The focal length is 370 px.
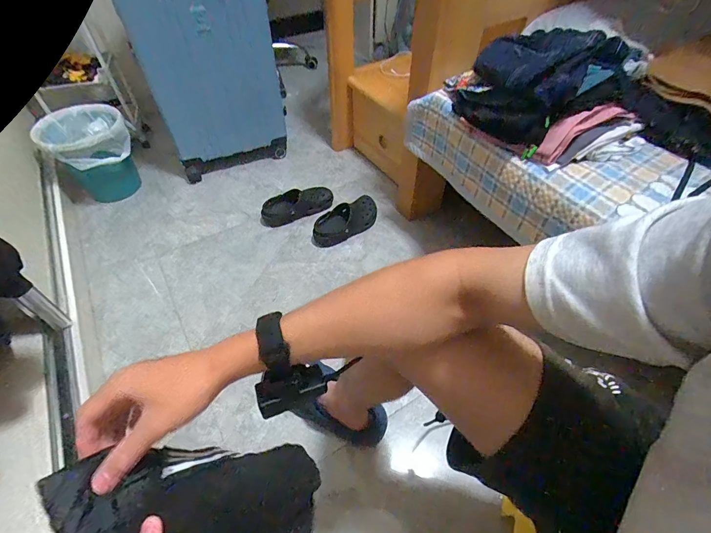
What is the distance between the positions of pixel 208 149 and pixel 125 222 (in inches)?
15.62

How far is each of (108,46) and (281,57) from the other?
36.16 inches

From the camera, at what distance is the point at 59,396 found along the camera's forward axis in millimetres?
753

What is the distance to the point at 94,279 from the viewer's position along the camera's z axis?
3.543ft

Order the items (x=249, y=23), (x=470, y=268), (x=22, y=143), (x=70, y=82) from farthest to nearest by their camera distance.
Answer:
(x=70, y=82) > (x=22, y=143) > (x=249, y=23) > (x=470, y=268)

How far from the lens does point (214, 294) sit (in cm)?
103.6

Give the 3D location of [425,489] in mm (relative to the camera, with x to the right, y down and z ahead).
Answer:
(136, 437, 715)

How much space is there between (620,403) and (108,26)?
196.0 centimetres

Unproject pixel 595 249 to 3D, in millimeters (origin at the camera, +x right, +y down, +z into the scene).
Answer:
(160, -11, 244)

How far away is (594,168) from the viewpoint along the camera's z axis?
707mm

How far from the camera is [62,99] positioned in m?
1.46

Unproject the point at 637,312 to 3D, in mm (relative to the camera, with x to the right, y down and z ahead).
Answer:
(168, 27, 217)

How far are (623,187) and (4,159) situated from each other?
171.0 cm

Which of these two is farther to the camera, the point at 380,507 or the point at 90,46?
the point at 90,46

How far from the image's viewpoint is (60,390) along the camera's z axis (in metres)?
0.77

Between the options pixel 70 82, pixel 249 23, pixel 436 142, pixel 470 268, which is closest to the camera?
pixel 470 268

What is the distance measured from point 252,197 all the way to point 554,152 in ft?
3.15

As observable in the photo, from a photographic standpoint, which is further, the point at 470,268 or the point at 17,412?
the point at 17,412

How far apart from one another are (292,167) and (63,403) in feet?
3.33

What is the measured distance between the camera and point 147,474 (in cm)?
32.1

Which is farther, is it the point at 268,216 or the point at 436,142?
the point at 268,216

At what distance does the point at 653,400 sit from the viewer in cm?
38.9

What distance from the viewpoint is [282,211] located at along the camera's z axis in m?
1.19
